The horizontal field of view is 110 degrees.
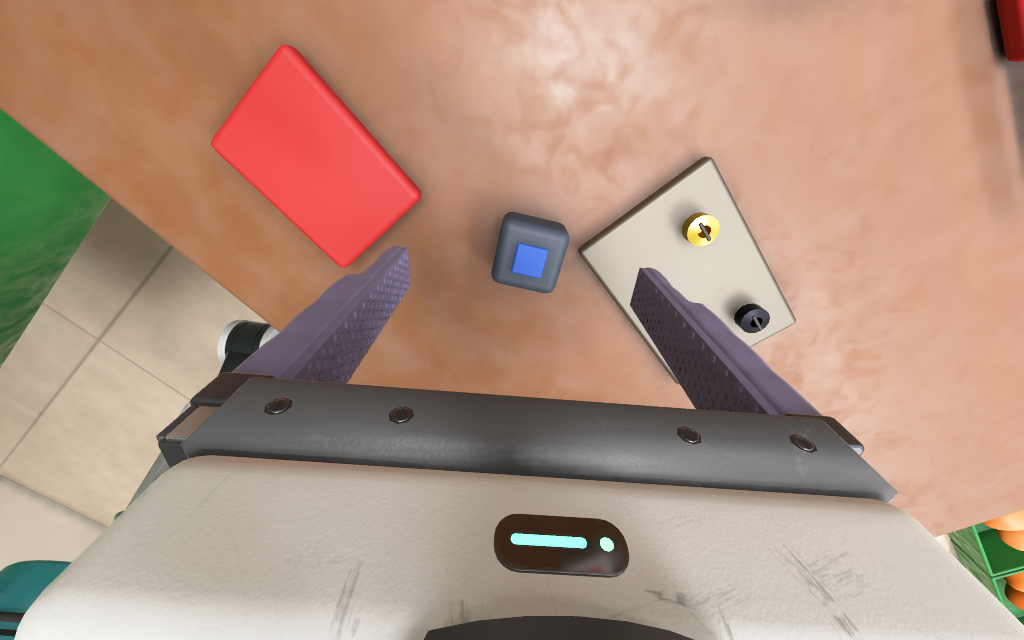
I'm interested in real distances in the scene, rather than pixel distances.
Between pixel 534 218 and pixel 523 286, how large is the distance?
55 millimetres

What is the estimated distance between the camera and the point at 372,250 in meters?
0.324

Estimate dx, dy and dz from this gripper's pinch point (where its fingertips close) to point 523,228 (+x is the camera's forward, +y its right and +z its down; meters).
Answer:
(0.067, 0.002, -0.045)

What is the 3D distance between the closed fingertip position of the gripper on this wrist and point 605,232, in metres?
0.125

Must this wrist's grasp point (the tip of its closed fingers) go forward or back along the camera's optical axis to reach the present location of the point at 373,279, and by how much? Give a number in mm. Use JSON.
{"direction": "back", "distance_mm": 50}

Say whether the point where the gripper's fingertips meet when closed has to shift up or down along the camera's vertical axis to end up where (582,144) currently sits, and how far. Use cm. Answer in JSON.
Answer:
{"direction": "up", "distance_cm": 11.1}

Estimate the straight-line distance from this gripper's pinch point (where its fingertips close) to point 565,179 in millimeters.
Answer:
128

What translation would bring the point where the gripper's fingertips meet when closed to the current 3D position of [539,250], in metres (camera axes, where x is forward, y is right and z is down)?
(0.069, 0.015, -0.029)

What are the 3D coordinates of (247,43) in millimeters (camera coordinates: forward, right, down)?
(256, -187, -196)

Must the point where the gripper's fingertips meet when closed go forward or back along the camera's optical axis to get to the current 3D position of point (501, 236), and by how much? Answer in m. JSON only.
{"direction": "forward", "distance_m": 0.072}

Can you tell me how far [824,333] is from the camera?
34.9cm

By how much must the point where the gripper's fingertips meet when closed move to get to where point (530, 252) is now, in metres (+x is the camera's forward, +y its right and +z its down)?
(0.070, 0.008, -0.027)

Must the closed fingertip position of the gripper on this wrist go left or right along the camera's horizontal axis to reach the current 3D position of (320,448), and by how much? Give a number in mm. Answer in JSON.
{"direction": "left", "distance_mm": 40}

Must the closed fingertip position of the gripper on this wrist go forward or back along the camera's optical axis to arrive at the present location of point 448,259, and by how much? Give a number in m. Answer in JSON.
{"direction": "forward", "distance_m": 0.119}

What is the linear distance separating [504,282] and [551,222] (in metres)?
0.062

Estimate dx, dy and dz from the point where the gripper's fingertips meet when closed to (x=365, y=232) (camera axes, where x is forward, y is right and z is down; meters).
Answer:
(0.091, -0.127, -0.048)

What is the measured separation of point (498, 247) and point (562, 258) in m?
0.051

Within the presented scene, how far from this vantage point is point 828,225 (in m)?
0.302

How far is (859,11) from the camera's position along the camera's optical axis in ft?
0.779

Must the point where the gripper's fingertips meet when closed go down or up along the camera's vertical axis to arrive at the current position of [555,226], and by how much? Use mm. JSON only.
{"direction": "up", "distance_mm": 49}
